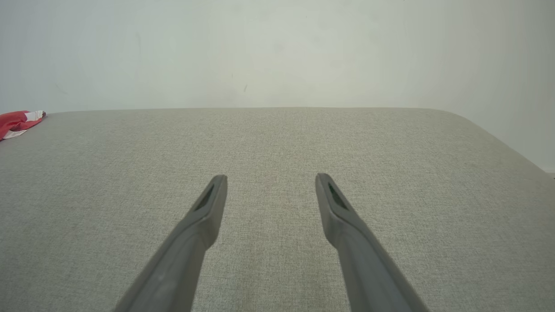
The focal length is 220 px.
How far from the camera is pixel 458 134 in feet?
1.202

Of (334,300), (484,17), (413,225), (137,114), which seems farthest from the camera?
(484,17)

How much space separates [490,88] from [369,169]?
61.0 centimetres

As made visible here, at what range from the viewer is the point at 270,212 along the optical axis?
8.82 inches

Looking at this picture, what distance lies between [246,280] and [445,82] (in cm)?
71.1

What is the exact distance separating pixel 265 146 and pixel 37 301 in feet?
0.913

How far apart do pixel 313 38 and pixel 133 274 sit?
594mm

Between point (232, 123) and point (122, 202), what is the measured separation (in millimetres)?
214

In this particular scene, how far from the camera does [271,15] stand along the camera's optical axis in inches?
21.73

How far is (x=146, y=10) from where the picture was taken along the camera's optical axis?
56.1 cm

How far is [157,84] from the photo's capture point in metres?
0.651

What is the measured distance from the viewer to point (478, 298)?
15.4 centimetres

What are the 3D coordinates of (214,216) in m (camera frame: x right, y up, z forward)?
(-0.026, -0.025, 0.088)

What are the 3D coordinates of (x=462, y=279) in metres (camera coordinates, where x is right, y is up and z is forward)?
(0.152, -0.101, 0.166)

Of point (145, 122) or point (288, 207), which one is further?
point (145, 122)

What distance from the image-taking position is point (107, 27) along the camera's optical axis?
582 millimetres

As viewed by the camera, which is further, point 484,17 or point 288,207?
point 484,17

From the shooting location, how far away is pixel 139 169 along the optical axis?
28.3 centimetres

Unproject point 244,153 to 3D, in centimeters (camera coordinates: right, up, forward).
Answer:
(-4.5, 0.3, 30.6)

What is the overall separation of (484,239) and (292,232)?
181mm

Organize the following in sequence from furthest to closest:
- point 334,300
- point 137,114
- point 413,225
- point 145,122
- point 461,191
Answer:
point 137,114 → point 145,122 → point 461,191 → point 413,225 → point 334,300

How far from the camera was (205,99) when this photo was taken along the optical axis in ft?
2.182

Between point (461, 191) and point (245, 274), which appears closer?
point (245, 274)
